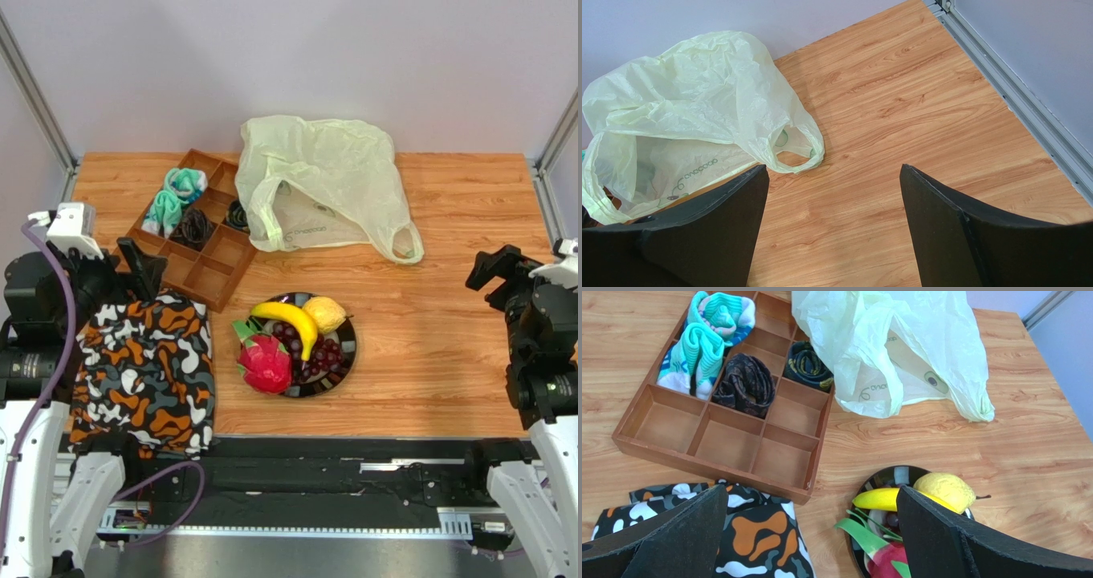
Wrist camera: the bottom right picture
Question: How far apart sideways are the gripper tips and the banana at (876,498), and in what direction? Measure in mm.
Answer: Right by 87 mm.

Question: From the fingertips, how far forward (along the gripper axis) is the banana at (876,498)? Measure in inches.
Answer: 5.6 in.

